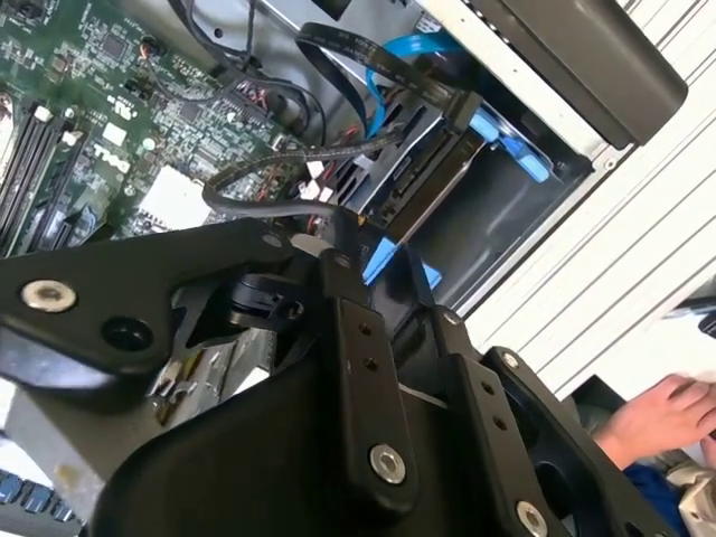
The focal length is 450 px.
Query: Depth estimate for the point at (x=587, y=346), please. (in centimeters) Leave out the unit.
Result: 45.6
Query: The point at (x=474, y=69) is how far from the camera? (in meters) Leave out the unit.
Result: 0.189
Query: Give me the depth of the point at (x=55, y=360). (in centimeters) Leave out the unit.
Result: 6.1
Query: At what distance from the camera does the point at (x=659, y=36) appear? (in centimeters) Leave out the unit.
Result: 32.0
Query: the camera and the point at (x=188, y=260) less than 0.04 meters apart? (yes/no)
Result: no
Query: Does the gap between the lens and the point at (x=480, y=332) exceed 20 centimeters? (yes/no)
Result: yes
